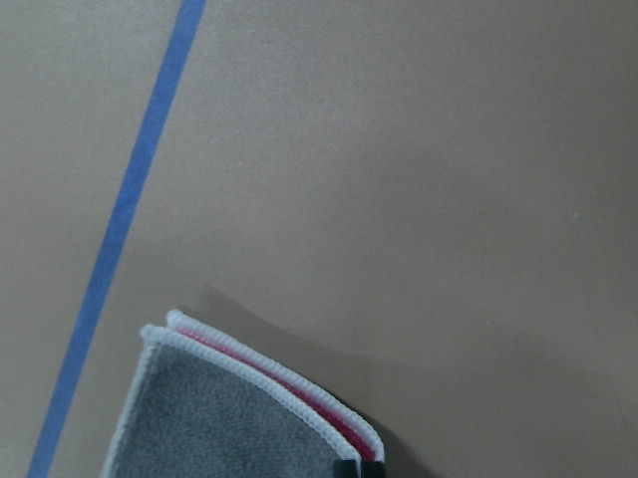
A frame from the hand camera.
distance from camera to the spot at column 7, row 25 (millimeters)? Return JSON. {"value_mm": 209}
distance from camera to the spot at column 561, row 349 (millimeters)? Return JSON. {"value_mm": 163}
distance from camera to the spot at column 573, row 355 (millimeters)? Return JSON. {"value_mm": 162}
distance from camera to the spot at column 148, row 366 (millimeters)? Return JSON. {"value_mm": 193}
distance from camera to the spot at column 124, row 276 (millimeters)? Return JSON. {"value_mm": 201}
distance from camera to the spot at column 557, row 99 (millimeters)? Return JSON. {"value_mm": 160}
depth from camera for the spot at column 505, row 310
(in millimeters) Return JSON. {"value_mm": 167}
Based on this photo, what's the distance between the spot at column 7, row 25 and the spot at column 573, row 355 (millimeters)? Return JSON. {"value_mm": 275}
